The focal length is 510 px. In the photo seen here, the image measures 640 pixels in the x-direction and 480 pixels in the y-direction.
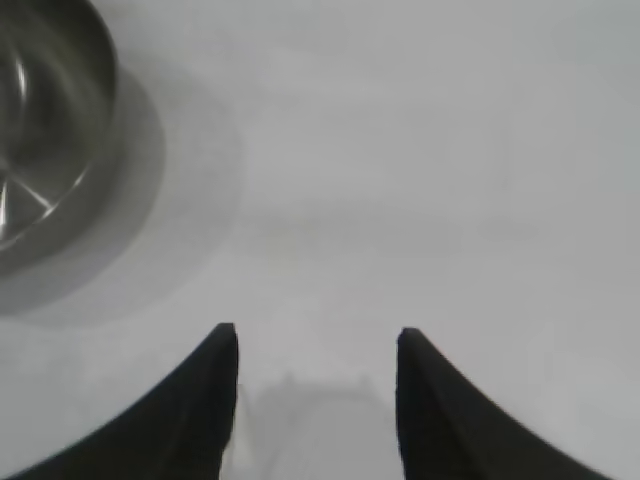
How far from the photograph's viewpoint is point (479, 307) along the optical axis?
27.6 centimetres

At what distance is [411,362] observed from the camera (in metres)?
0.106

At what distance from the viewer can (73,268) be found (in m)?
0.282

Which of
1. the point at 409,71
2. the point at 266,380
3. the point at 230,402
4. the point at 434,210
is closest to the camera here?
the point at 230,402

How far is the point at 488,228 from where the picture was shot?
0.292 m

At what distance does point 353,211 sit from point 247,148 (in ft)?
0.248

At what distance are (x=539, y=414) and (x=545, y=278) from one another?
7.1 centimetres

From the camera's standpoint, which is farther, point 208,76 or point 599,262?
point 208,76

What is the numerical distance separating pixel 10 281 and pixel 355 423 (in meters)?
0.198

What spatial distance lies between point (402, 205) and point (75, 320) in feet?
0.618

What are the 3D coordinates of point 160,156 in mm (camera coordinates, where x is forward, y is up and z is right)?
(307, 43, -97)

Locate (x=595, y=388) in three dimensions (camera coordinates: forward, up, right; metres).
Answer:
(0.261, -0.081, 0.137)

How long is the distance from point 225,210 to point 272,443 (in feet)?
0.417

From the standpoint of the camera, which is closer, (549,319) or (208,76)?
(549,319)

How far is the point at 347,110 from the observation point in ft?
1.051

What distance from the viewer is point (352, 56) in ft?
1.102

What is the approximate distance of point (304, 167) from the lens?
0.306m

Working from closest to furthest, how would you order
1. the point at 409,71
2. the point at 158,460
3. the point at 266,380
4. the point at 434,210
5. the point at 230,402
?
the point at 158,460 < the point at 230,402 < the point at 266,380 < the point at 434,210 < the point at 409,71

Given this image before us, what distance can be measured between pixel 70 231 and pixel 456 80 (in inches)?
9.62

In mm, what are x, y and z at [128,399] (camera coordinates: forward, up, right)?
(258, -85, -97)

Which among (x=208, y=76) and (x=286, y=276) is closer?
(x=286, y=276)

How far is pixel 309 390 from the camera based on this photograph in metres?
0.260

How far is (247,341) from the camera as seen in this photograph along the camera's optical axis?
10.57 inches
